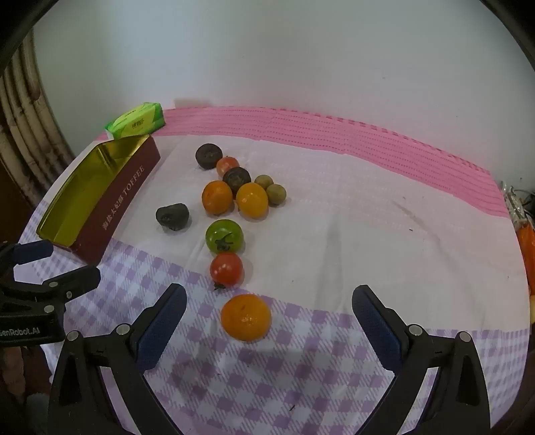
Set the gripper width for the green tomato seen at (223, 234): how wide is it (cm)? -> 3.7cm.
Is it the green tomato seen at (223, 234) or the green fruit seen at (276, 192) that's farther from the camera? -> The green fruit.
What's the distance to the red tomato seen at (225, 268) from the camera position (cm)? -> 17.6cm.
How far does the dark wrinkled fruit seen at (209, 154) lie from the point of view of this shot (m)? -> 0.284m.
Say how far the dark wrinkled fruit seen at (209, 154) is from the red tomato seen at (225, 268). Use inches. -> 7.3in.
